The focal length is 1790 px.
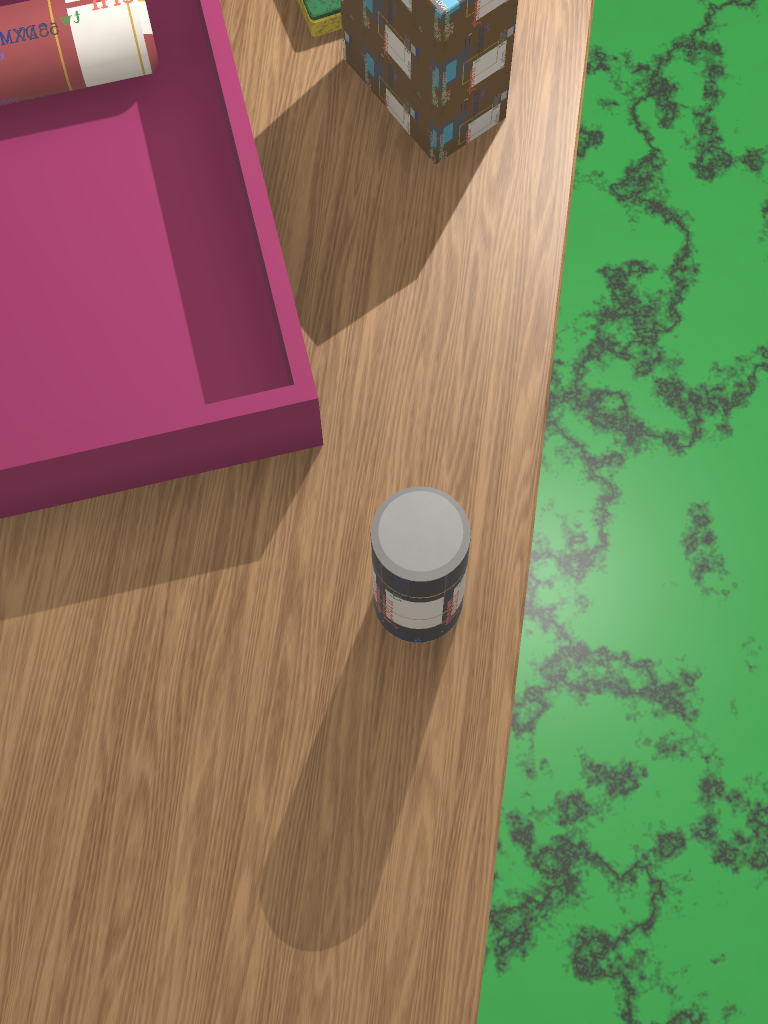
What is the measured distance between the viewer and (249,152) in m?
1.09

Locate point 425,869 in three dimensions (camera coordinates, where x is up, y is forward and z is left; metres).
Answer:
(-0.204, 1.021, -0.024)

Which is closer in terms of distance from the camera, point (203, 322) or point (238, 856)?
point (238, 856)

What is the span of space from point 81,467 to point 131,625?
0.10 metres

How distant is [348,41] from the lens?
3.834ft

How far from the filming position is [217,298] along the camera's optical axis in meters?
1.14

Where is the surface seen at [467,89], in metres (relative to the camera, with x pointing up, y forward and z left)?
(0.262, 1.110, -0.052)

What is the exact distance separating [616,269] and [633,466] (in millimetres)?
234

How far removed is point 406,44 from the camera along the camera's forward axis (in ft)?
3.56

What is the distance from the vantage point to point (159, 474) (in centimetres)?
108.7

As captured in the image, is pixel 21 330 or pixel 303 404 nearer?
pixel 303 404

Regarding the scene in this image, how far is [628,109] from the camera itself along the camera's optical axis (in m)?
2.06

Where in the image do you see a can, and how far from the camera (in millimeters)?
(419, 563), 941 millimeters

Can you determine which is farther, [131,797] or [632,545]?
[632,545]

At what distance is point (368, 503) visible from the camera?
1094 mm

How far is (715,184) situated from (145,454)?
3.771 ft

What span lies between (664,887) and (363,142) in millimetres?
901

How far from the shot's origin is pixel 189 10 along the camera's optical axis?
1207 mm
